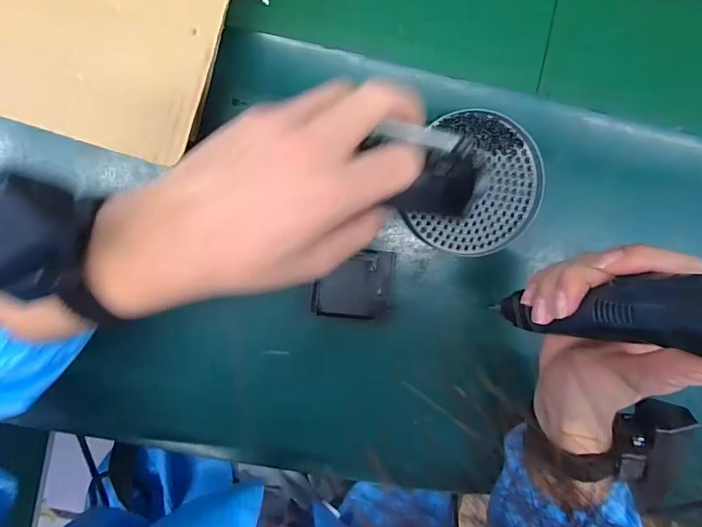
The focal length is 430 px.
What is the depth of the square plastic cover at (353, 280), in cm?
36.8
